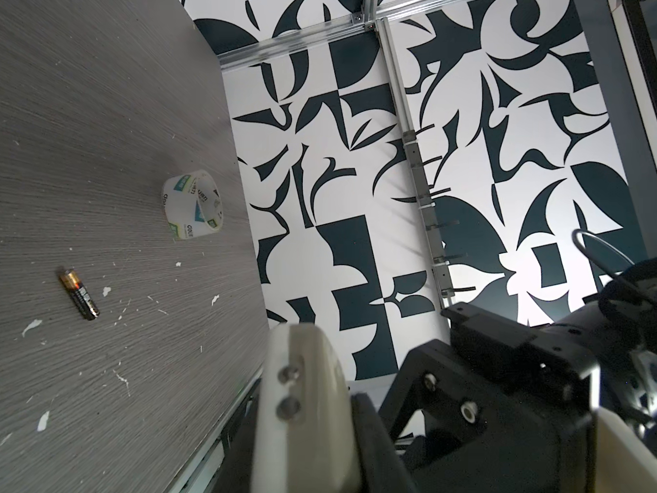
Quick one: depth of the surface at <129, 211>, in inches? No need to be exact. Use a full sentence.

The surface at <129, 211> lies at roughly 14 in from the camera.

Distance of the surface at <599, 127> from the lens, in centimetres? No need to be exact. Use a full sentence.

The distance from the camera to the surface at <599, 127> is 84 cm.

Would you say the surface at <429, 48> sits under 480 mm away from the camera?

No.

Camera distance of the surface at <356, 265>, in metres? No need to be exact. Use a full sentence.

The camera sees the surface at <356, 265> at a depth of 0.86 m.

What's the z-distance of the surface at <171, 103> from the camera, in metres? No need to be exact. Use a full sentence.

The surface at <171, 103> appears at a camera distance of 0.49 m.

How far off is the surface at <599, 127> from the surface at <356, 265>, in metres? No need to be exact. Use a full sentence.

The vector from the surface at <356, 265> to the surface at <599, 127> has a length of 0.68 m.

